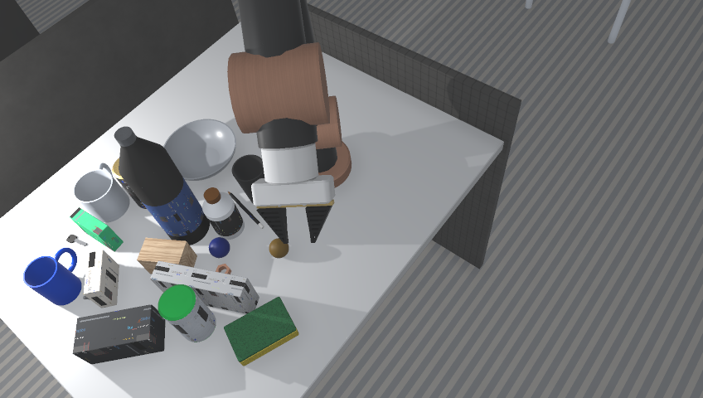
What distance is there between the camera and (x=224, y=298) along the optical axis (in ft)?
3.211

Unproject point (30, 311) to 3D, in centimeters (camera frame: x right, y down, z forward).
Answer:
(-63.9, 22.3, 107.9)

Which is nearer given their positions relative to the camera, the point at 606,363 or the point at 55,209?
the point at 55,209

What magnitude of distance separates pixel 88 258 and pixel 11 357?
95.3 cm

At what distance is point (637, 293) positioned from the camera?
5.331ft

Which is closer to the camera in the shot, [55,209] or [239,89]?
[239,89]

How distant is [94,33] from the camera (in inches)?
50.03

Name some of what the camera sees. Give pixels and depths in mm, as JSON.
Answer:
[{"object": "bottle", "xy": [222, 214], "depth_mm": 1049}, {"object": "block", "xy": [166, 253], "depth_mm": 1046}]

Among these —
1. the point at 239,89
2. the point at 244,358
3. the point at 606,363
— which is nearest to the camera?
the point at 239,89

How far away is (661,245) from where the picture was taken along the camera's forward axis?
5.578 ft

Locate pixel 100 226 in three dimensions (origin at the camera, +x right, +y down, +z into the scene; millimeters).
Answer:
(-502, 56, 1086)

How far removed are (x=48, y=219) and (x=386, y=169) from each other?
0.754 metres

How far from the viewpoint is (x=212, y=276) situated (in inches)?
38.50

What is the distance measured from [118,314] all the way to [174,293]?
0.446 ft

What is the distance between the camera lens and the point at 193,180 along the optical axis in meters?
1.168

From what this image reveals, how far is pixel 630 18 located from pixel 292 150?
2.118 m

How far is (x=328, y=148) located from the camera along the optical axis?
1102mm

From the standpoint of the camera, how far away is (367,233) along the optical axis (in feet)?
3.605
